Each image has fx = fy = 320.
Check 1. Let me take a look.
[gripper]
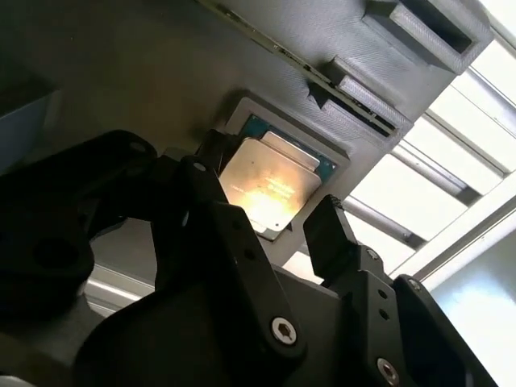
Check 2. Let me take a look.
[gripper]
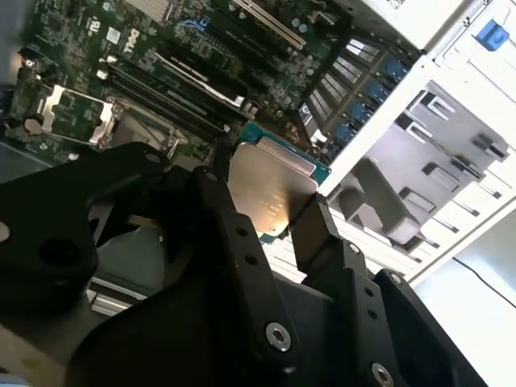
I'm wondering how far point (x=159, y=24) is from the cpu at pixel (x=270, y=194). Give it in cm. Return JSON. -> {"result_cm": 27.4}
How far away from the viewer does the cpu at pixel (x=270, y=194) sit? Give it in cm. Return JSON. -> {"result_cm": 14.9}
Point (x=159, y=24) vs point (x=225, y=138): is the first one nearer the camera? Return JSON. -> {"result": true}
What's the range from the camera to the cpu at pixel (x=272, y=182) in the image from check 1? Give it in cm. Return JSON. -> {"result_cm": 14.6}
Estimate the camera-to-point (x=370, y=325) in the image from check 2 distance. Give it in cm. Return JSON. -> {"result_cm": 7.8}
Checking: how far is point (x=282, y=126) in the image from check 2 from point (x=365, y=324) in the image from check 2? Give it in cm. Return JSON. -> {"result_cm": 32.5}
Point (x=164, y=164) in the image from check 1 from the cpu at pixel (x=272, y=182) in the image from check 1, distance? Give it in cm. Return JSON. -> {"result_cm": 5.2}
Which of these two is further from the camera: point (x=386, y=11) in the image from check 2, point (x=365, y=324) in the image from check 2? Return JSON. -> {"result": "point (x=386, y=11) in the image from check 2"}
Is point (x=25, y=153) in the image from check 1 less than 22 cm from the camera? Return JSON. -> {"result": true}
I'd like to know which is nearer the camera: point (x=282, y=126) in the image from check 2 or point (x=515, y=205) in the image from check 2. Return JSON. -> {"result": "point (x=282, y=126) in the image from check 2"}
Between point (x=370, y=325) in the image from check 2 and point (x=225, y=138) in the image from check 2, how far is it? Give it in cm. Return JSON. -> {"result_cm": 33.5}
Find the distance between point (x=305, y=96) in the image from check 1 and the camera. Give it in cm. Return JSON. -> {"result_cm": 13.9}
